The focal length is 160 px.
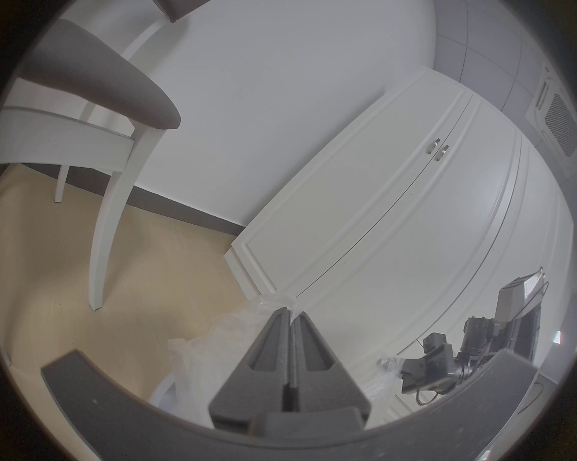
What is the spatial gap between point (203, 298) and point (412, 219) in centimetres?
78.8

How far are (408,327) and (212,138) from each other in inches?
39.02

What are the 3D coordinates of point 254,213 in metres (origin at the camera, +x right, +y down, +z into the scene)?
(-0.223, -0.119, 1.014)

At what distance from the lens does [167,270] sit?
44.4 centimetres

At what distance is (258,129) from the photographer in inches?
24.09

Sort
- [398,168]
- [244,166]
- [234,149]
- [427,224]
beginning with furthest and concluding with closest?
[244,166]
[234,149]
[398,168]
[427,224]

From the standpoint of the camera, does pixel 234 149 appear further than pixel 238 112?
Yes

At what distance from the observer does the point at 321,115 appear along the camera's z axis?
2.379 ft

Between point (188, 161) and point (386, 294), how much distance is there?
88.2 centimetres

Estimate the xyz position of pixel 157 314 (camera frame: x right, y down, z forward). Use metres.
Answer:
(-0.352, 0.227, 0.313)

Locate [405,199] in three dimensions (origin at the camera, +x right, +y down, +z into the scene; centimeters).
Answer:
(42.6, -11.6, 47.5)

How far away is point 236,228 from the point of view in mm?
1014

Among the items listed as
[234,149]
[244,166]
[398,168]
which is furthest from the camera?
[244,166]

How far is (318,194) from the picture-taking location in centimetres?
62.4

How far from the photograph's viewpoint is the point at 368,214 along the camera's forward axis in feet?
1.72

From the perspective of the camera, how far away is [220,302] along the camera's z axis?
0.54 meters

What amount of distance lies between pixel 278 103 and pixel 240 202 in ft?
1.81

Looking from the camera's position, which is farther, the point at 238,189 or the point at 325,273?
the point at 238,189

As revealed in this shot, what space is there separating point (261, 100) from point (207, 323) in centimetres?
85.2

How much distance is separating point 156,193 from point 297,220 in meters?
0.61

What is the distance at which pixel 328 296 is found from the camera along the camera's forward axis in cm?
52.3

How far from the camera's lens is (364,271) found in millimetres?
492

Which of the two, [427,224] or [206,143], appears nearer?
[427,224]
